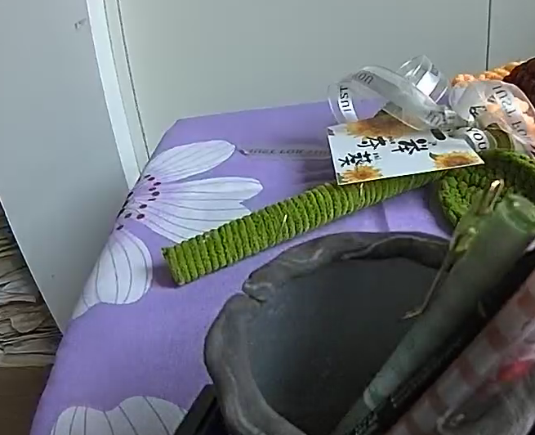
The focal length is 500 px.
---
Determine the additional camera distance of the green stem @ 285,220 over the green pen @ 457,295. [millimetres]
How much farther the green stem @ 285,220 is than the green pen @ 457,295 from the camera: 201 millimetres.

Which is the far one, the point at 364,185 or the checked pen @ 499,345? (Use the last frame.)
Given the point at 364,185 and the checked pen @ 499,345, the farther one from the lens is the point at 364,185.

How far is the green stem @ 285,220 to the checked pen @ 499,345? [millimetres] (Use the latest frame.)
The green stem @ 285,220 and the checked pen @ 499,345 sit about 212 millimetres from each other.

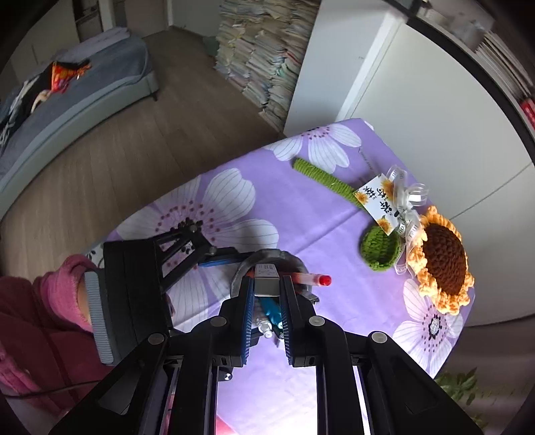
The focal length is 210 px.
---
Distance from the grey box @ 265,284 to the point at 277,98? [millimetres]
The Euclidean distance from the point at 277,98 to the grey box @ 265,284 measures 1076 millimetres.

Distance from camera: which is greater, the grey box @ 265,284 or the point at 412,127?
Measured from the camera, the farther of the grey box @ 265,284 and the point at 412,127 is the point at 412,127.

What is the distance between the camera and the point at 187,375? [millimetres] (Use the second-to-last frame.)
The distance between the lens and the point at 187,375 is 220 millimetres.

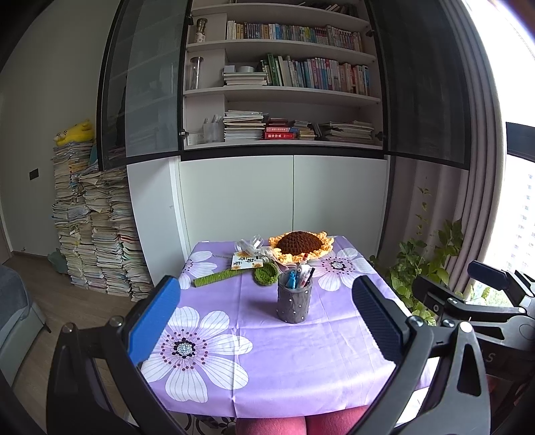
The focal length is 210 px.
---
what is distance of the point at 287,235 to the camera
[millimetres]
The camera is separated from the point at 287,235 by 635 millimetres.

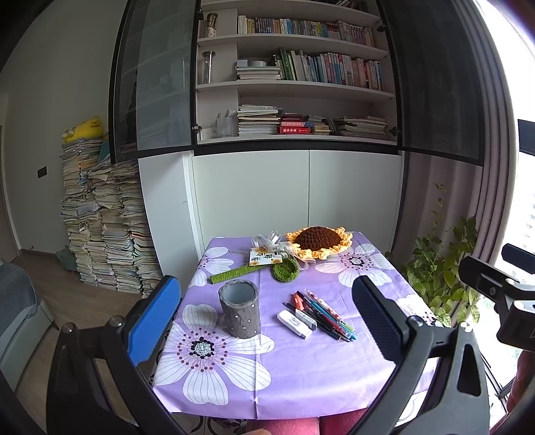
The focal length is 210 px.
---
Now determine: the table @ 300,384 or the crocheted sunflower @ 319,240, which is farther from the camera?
Of the table @ 300,384 and the crocheted sunflower @ 319,240, the one sitting further away is the crocheted sunflower.

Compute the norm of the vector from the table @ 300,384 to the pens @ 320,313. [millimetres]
Between the table @ 300,384 and the pens @ 320,313, the distance is 160 millimetres.

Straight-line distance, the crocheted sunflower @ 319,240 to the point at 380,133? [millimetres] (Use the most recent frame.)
In the real scene, the crocheted sunflower @ 319,240 and the point at 380,133 are separated by 808 millimetres, point to point.

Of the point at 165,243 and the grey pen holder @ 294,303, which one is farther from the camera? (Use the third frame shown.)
Out of the grey pen holder @ 294,303 and the point at 165,243, the one further from the camera is the point at 165,243.

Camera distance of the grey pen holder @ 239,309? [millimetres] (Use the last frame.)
The grey pen holder @ 239,309 sits 307 millimetres from the camera.

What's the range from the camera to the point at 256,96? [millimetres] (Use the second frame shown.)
Measured from the camera, the point at 256,96 is 1053 millimetres away.

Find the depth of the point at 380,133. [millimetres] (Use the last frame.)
The scene depth at the point at 380,133 is 937 millimetres.

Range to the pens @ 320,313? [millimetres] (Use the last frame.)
The pens @ 320,313 appear at a camera distance of 375 millimetres.

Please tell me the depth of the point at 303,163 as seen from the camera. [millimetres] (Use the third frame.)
The camera is separated from the point at 303,163 by 887 millimetres.

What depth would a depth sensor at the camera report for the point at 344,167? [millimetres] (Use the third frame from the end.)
The point at 344,167 has a depth from the camera of 358 millimetres.

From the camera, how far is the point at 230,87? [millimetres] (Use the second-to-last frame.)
Relative to the camera, the point at 230,87 sits at a depth of 770 millimetres.

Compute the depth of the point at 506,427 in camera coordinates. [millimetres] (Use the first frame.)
Seen from the camera, the point at 506,427 lies at a depth of 75 millimetres.

